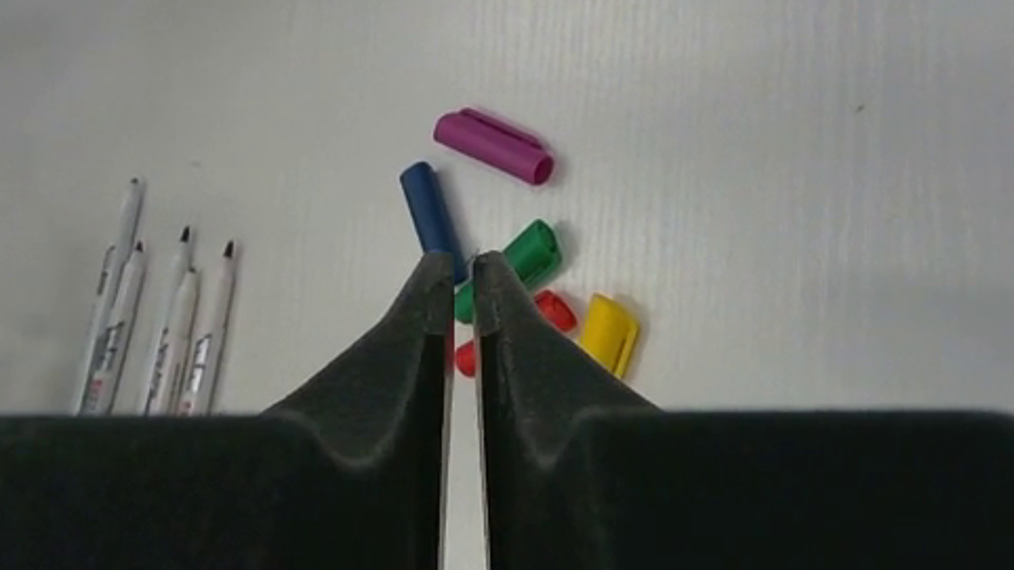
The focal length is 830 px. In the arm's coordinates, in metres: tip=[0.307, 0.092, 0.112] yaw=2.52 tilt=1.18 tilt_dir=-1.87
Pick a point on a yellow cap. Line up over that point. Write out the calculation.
Yellow cap: pixel (611, 327)
Where the gripper would land: (685, 287)
Error right in the image ≈ -0.020 m
Error up in the image ≈ -0.010 m
Image right, in the arm's axes = (cos(yaw), sin(yaw)) = (cos(2.52), sin(2.52)) = (-0.813, 0.582)
Image up, in the arm's axes = (-sin(yaw), cos(yaw)) = (-0.582, -0.813)
Move = error right × image right + error up × image up = -0.020 × (-0.813, 0.582) + (-0.010) × (-0.582, -0.813) = (0.022, -0.004) m
Goal = tip + move = (0.307, 0.092) + (0.022, -0.004) = (0.329, 0.088) m
Distance to move = √(0.022² + (-0.004)²) = 0.022 m
Lined up already (within 0.02 m)? 0.022 ≥ 0.02, so no
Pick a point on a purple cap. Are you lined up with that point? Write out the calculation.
Purple cap: pixel (470, 131)
Where the gripper would land: (685, 287)
Error right in the image ≈ -0.065 m
Error up in the image ≈ 0.052 m
Image right, in the arm's axes = (cos(yaw), sin(yaw)) = (cos(2.52), sin(2.52)) = (-0.813, 0.582)
Image up, in the arm's axes = (-sin(yaw), cos(yaw)) = (-0.582, -0.813)
Move = error right × image right + error up × image up = -0.065 × (-0.813, 0.582) + 0.052 × (-0.582, -0.813) = (0.023, -0.080) m
Goal = tip + move = (0.307, 0.092) + (0.023, -0.080) = (0.330, 0.012) m
Distance to move = √(0.023² + (-0.080)²) = 0.083 m
Lined up (within 0.02 m)? 0.083 ≥ 0.02, so no
